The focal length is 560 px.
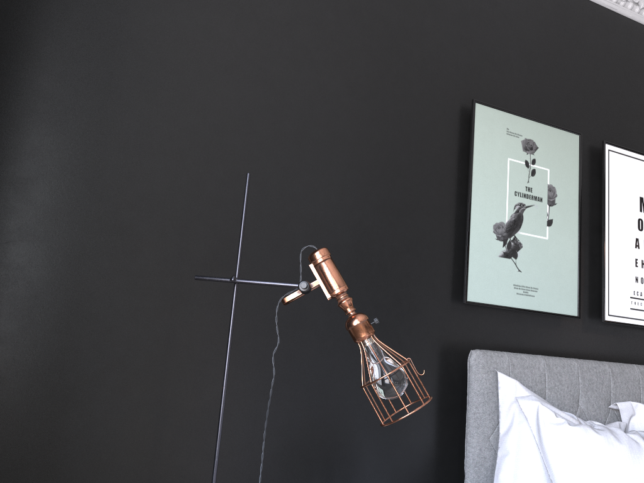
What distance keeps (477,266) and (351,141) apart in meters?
0.90

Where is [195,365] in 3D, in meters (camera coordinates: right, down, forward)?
(-0.51, 0.45, 2.24)

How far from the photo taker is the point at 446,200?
2851 mm

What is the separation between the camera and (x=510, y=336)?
292 centimetres

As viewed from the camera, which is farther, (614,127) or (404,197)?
(614,127)

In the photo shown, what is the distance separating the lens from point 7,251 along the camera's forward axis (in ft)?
6.59

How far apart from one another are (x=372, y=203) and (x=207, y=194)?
794 millimetres

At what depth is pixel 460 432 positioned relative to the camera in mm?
2721

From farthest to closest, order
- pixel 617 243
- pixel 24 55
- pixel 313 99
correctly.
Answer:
pixel 617 243 > pixel 313 99 > pixel 24 55

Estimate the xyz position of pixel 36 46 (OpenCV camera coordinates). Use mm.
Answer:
(-1088, -785, 2128)

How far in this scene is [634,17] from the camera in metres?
3.63

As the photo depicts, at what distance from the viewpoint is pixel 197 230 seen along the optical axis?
2300 millimetres

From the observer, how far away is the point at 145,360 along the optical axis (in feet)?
7.09

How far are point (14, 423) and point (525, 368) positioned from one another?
2.21m

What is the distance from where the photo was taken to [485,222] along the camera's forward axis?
9.42 feet

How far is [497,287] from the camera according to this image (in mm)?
2855

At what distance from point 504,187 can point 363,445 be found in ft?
4.97

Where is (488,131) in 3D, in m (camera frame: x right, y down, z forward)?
(0.89, -0.64, 2.96)

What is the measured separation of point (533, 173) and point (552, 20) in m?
1.02

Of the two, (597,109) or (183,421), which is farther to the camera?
(597,109)

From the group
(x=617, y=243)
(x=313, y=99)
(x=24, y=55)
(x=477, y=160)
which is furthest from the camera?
(x=617, y=243)

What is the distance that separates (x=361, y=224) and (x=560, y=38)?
1835mm

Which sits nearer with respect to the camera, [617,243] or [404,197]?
[404,197]
